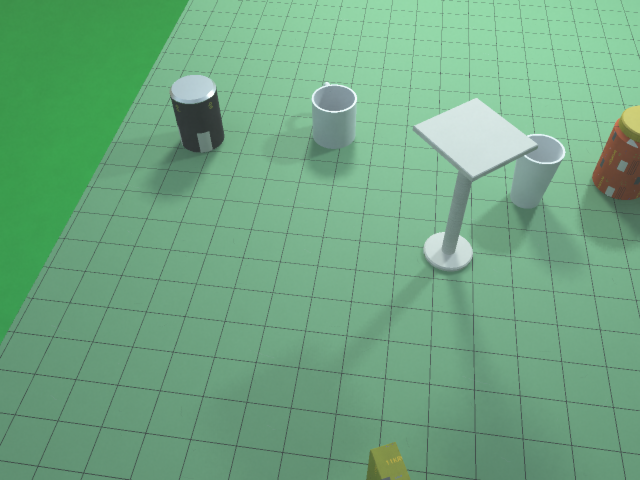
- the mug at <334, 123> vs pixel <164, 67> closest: the mug at <334, 123>
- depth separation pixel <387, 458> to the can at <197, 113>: 360 mm
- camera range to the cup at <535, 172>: 885 mm
